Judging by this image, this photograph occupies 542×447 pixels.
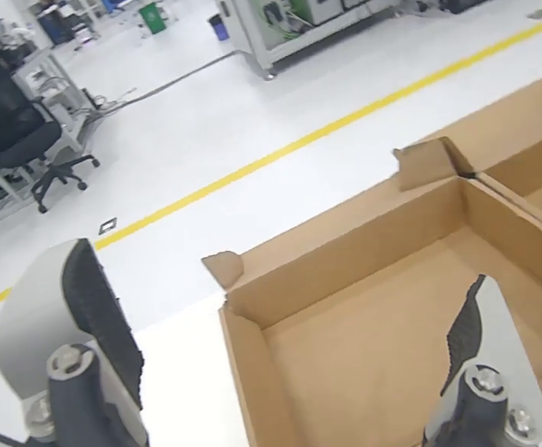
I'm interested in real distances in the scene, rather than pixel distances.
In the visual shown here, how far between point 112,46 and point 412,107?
5452 mm

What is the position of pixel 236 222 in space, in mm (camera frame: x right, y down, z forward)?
(-170, -4, 1866)

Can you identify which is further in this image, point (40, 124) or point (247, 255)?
point (40, 124)

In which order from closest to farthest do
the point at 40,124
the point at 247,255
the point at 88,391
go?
the point at 88,391 → the point at 247,255 → the point at 40,124

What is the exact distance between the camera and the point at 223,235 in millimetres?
1829

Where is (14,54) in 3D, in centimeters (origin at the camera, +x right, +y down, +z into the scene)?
(-225.1, -148.4, 328.6)

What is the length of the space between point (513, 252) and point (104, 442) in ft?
1.400

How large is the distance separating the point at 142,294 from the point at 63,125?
2362mm

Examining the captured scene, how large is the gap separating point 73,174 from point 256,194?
6.787 ft

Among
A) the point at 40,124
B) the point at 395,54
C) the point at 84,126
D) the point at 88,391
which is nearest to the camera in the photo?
the point at 88,391

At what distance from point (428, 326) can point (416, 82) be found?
2.151 m

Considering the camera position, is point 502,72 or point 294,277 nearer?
point 294,277

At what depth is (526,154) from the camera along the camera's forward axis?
412 mm

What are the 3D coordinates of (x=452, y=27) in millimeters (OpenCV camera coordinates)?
(1235, -1337, 2525)

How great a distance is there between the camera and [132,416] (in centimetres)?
7.9

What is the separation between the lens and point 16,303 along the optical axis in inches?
3.35

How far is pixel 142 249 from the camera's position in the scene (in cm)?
201.7

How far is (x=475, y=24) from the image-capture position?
2436 millimetres

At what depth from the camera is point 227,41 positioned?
4.151m

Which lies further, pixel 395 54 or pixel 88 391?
pixel 395 54

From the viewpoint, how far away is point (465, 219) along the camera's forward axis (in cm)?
43.8

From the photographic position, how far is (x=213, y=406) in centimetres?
40.2

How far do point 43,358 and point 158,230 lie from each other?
2.084 metres
